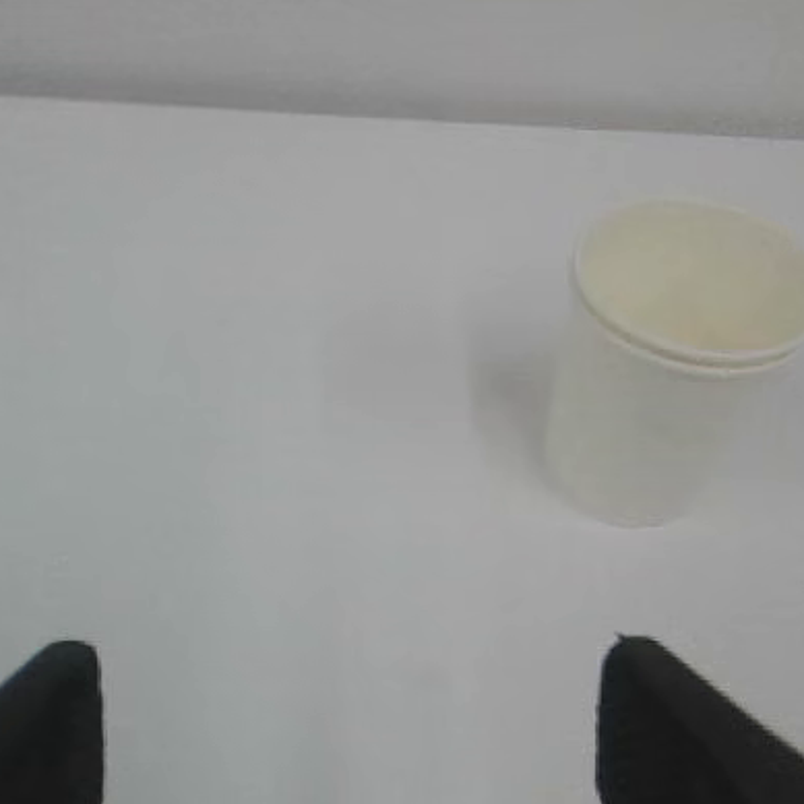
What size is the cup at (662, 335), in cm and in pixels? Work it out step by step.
Physical size ≈ 10.1 cm
Edges: (560, 484), (746, 215)
Size in the image = sqrt((746 - 560)^2 + (484 - 215)^2) = 327 px
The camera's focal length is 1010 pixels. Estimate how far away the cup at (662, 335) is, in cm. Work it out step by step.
Depth = focal length * physical size / size in the image = 1010 * 10.1 / 327 = 31.2 cm
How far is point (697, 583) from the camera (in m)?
0.329
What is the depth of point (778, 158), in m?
0.503
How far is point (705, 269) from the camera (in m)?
0.323
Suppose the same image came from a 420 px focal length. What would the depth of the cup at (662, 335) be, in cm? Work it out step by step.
Depth = focal length * physical size / size in the image = 420 * 10.1 / 327 = 13.0 cm
